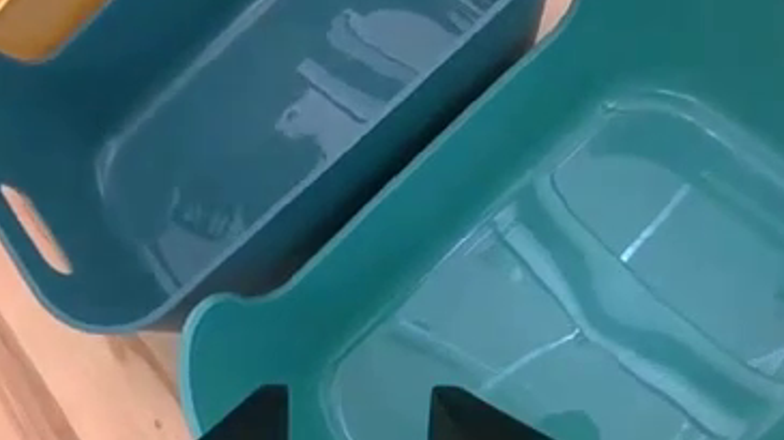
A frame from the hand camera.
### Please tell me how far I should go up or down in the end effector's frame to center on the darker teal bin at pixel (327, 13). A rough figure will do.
0.06 meters up

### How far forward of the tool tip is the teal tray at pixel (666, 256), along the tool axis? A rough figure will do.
0.12 meters

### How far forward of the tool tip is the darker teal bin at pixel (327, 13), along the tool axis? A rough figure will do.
0.23 meters

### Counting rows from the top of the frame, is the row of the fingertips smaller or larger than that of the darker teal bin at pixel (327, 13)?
larger

